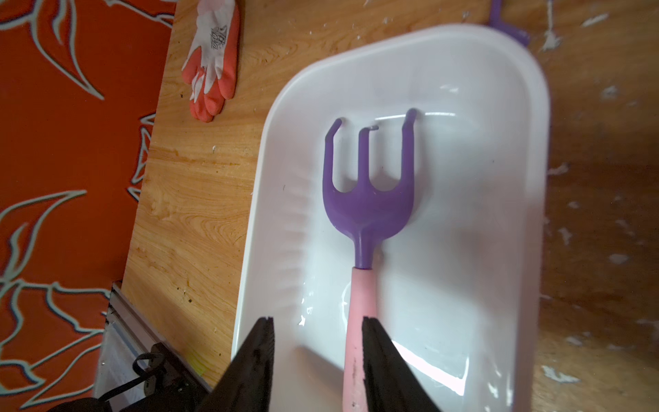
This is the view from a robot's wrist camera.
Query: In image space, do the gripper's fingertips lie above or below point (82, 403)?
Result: above
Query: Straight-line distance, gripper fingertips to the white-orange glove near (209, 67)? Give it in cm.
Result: 34.7
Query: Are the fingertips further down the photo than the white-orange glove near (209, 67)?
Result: yes
